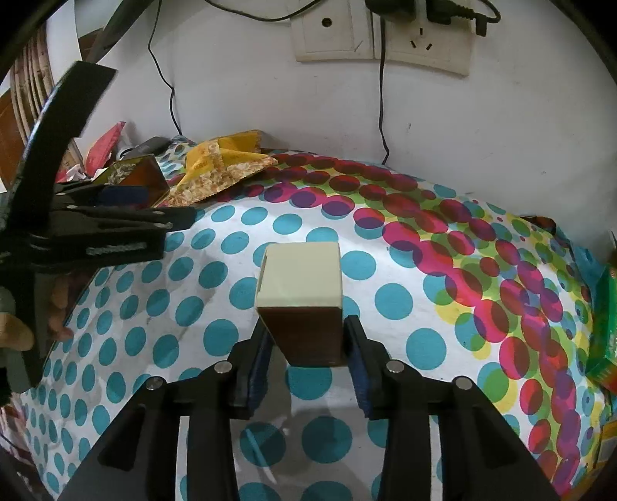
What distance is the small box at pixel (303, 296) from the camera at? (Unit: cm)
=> About 7.4 centimeters from the camera.
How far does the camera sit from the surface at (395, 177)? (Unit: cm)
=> The surface at (395, 177) sits about 22.0 centimeters away.
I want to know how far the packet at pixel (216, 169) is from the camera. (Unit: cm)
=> Maybe 20.6 centimeters.
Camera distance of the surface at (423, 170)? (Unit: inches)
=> It's 8.4 inches away.
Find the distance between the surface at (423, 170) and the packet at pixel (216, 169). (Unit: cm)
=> It comes to 20.9 centimeters.
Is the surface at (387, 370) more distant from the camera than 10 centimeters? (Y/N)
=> N
